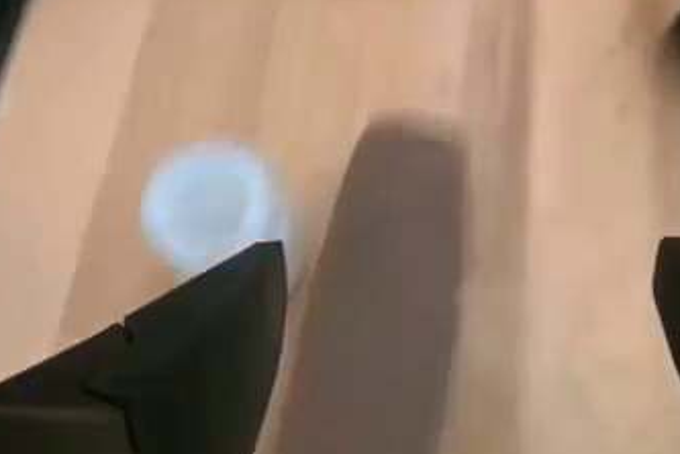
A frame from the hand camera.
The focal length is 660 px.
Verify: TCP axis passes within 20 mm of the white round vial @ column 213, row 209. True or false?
false
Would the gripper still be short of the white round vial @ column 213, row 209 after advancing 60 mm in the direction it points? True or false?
false
